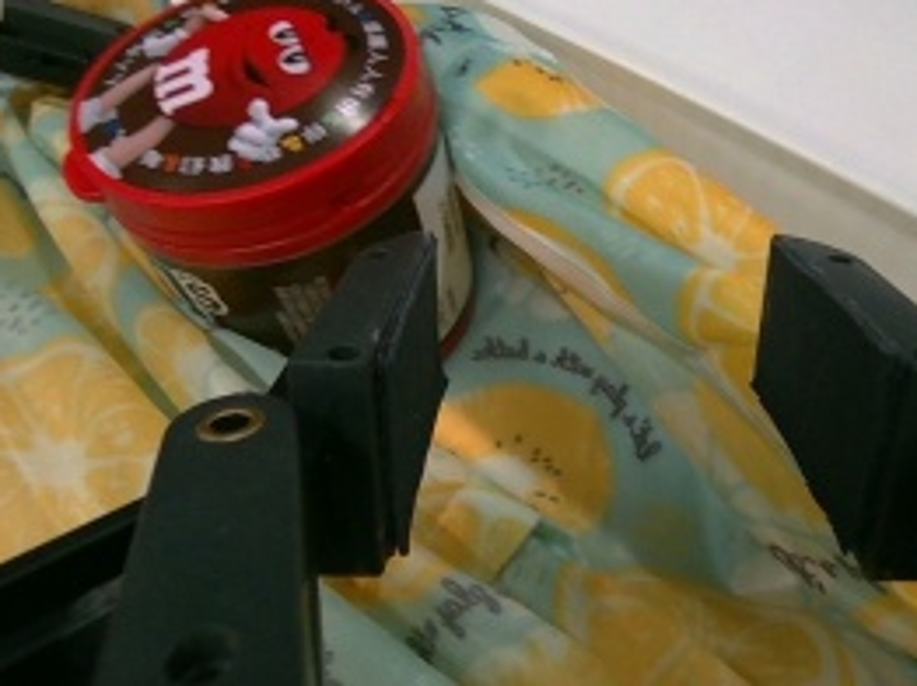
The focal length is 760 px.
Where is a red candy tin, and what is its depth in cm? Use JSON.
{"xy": [260, 155], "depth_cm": 12.3}
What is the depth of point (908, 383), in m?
0.07
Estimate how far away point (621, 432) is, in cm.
16.7
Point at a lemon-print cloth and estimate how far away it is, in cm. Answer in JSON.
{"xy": [624, 558], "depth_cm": 14.9}
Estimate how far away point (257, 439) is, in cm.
6.7
